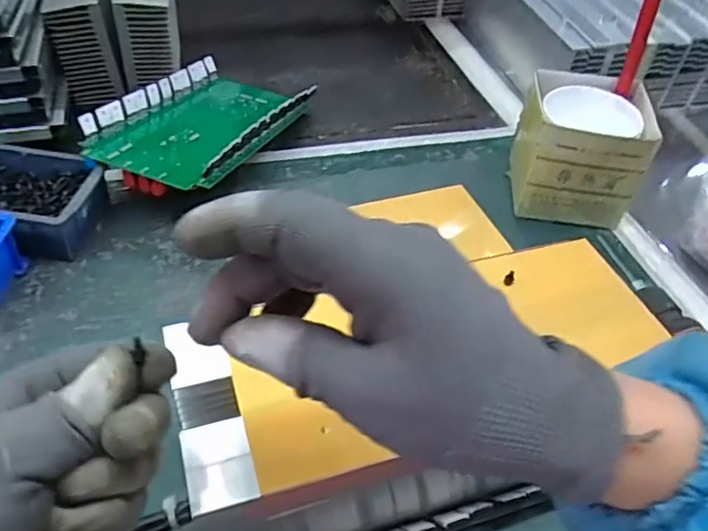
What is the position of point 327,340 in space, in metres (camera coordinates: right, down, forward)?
(-0.009, 0.025, 0.195)

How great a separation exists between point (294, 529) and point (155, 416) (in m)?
0.170

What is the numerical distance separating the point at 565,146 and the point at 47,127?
52.8cm

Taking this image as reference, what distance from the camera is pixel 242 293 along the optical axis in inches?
8.21

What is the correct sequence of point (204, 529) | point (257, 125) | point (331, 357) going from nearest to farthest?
point (331, 357)
point (204, 529)
point (257, 125)

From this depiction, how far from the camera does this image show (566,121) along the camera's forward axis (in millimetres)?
650

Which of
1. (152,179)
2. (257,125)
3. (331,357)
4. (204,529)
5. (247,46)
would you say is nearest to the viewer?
(331,357)

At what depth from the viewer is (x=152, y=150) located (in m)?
0.569

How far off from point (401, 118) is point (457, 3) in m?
0.316

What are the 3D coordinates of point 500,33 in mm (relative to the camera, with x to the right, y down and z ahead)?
(212, -338, 869)

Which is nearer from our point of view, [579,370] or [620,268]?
[579,370]

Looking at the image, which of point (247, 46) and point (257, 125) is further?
point (247, 46)

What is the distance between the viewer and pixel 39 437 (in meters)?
0.198

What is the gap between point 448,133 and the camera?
0.722 metres

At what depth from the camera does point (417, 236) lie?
19.2 cm

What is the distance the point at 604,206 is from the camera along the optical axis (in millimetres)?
592

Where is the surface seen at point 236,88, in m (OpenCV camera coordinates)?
(-0.147, -0.219, 0.728)

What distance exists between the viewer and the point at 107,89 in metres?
0.712

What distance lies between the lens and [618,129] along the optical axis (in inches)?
23.92

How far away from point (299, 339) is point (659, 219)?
2.499 feet

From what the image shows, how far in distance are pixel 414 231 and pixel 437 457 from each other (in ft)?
0.235

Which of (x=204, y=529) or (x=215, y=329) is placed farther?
(x=204, y=529)

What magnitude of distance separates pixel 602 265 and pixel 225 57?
0.688 meters
